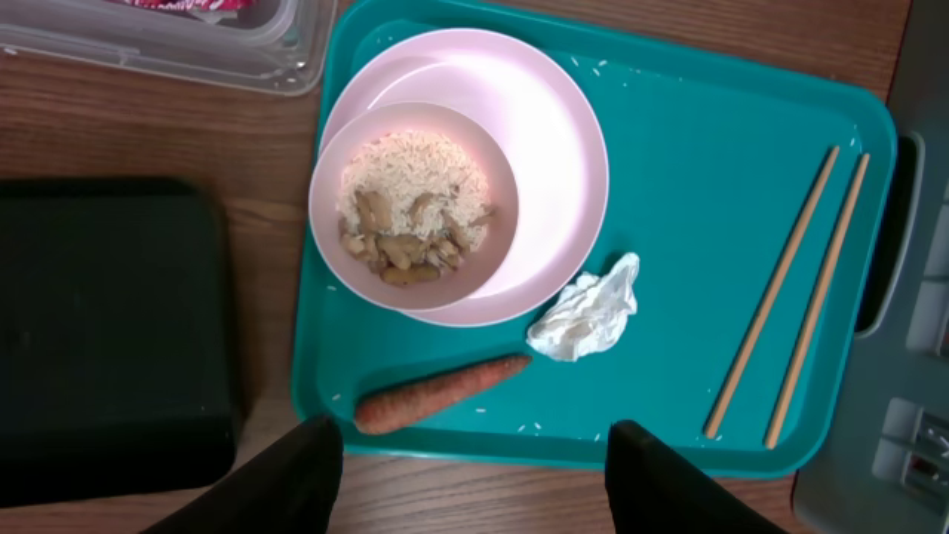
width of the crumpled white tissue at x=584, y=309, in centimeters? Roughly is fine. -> My estimate is 5 centimeters.
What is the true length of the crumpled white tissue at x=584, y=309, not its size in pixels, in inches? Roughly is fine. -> 4 inches or so.
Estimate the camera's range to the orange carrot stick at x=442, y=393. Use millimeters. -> 327 millimeters or so.
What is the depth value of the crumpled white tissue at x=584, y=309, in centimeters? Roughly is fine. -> 33 centimeters.
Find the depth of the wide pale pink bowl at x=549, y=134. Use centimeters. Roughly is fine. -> 32 centimeters from the camera.
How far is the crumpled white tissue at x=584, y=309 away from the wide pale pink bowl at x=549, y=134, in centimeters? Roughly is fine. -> My estimate is 12 centimeters.
